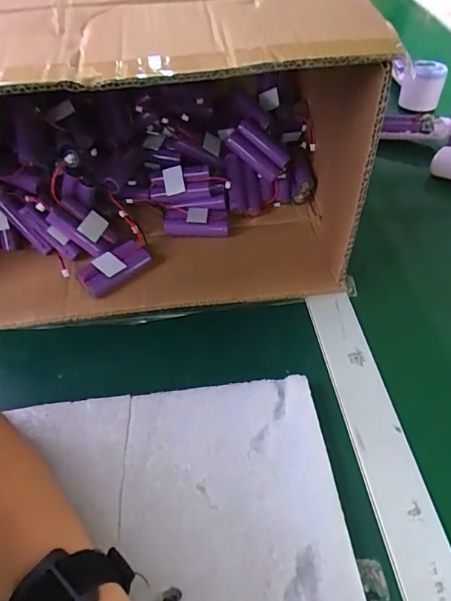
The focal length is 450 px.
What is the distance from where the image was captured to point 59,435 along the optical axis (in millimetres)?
334

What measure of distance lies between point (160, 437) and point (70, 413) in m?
0.073

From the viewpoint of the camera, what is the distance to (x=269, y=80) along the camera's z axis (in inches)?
19.15

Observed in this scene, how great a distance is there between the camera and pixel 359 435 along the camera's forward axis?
13.37 inches

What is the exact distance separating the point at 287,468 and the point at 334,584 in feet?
0.239

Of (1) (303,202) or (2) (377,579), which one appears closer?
(2) (377,579)

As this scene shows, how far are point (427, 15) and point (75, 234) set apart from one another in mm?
1060

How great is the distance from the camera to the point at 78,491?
1.007 feet

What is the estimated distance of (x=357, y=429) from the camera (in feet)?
1.119

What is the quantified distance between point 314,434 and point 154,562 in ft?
0.450

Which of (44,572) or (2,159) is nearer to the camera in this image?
(44,572)

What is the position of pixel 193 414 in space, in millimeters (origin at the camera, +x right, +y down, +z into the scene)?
(-24, 87, 346)

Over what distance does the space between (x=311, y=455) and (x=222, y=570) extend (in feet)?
0.310

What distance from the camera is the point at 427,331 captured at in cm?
70.4

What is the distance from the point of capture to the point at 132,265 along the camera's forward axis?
435mm

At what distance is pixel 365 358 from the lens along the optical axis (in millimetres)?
386

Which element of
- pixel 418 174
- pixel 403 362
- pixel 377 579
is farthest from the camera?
pixel 403 362

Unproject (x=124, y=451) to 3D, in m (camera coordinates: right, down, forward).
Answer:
(-0.073, 0.109, 0.328)

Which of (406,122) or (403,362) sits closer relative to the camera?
(406,122)

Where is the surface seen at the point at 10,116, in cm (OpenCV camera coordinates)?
(-22.2, -18.9, 46.6)

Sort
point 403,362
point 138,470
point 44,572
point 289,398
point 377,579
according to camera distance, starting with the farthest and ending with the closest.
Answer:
point 403,362 → point 289,398 → point 138,470 → point 377,579 → point 44,572

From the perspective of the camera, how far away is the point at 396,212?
2.043 feet

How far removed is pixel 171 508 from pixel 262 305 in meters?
0.196
